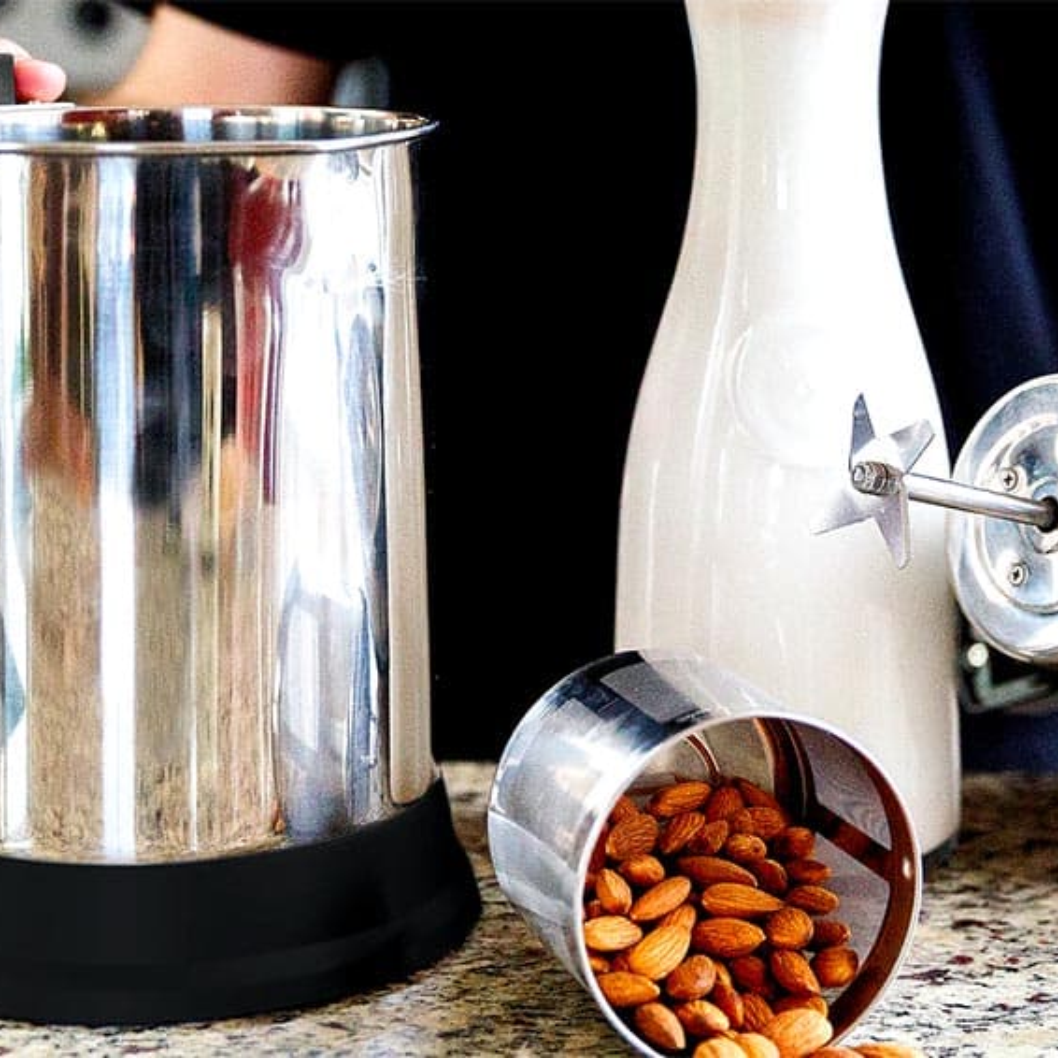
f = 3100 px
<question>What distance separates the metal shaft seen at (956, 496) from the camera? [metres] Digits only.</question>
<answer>0.772</answer>
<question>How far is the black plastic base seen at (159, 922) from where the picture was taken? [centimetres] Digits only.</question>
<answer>74.0</answer>
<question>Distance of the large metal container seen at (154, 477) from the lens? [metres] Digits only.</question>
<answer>0.720</answer>
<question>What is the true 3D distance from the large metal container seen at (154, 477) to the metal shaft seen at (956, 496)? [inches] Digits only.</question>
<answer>7.9</answer>
